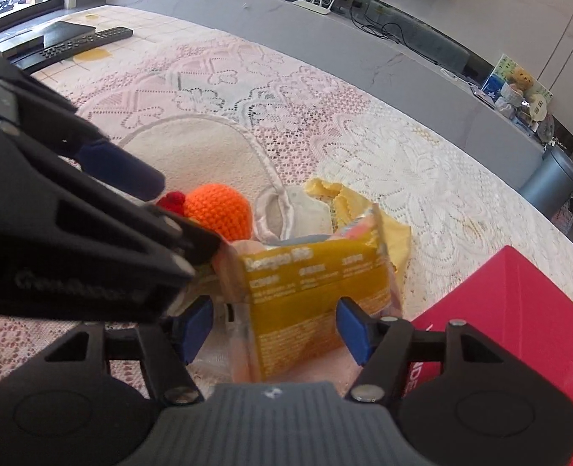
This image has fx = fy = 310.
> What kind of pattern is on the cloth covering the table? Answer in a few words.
Pale reddish lace-like pattern
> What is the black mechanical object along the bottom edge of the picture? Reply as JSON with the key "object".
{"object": "gripper"}
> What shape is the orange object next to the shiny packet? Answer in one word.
Round
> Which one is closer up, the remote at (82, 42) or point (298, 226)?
Point (298, 226)
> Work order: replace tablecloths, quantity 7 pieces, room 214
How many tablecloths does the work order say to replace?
The work order says to replace 7 tablecloths.
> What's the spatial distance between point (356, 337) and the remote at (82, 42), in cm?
Roughly 52.1 cm
